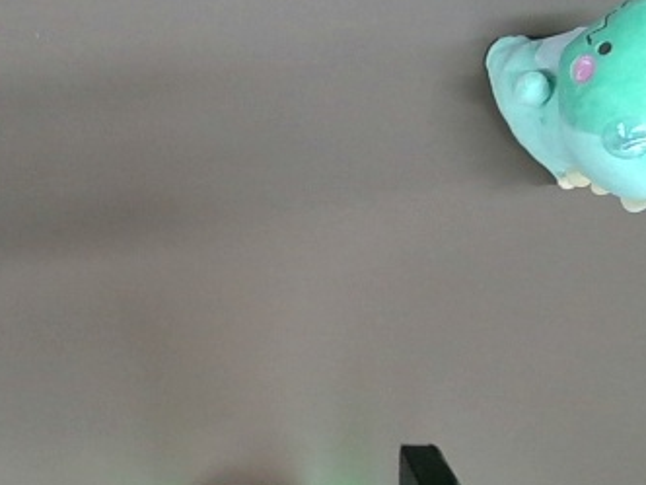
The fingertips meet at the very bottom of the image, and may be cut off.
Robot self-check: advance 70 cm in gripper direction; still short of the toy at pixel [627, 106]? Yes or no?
no

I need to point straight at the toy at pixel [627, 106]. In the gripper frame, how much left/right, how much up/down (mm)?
right: 246, up: 75

